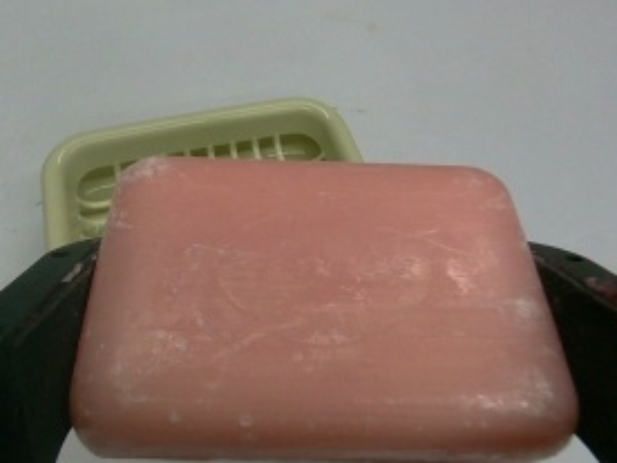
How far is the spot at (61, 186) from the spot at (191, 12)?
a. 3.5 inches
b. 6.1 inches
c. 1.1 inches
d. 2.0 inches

b

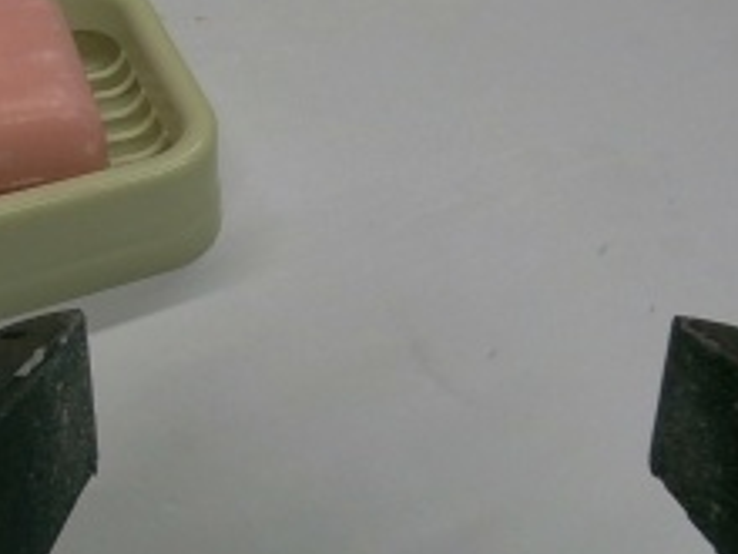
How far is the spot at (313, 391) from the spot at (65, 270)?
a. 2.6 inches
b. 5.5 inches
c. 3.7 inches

a

